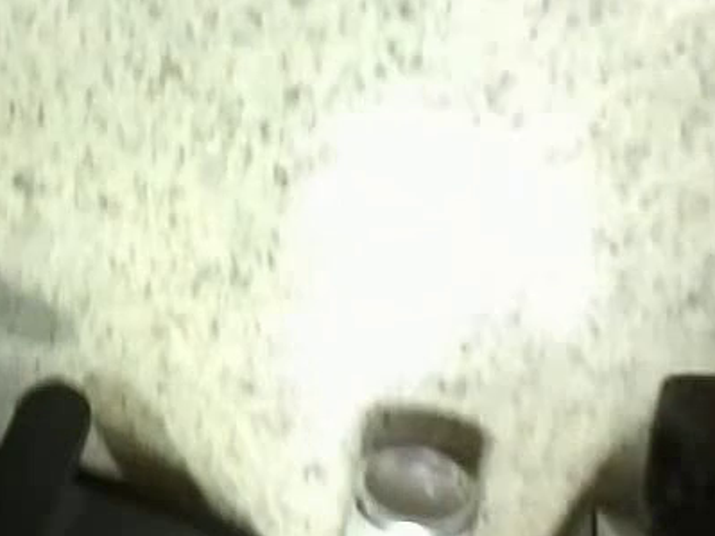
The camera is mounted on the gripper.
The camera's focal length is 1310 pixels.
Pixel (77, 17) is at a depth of 493 millimeters.
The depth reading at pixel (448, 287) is 548 millimeters.
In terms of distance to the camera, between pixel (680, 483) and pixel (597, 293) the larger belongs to pixel (597, 293).
